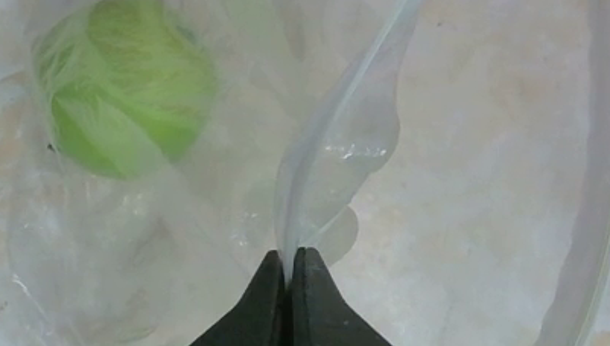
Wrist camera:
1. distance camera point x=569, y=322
Estimated at 405 mm.
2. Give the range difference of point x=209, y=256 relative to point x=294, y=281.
Around 220 mm deeper.
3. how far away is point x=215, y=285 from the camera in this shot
It's roughly 344 mm from the lens.
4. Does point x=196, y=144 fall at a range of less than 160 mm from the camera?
no
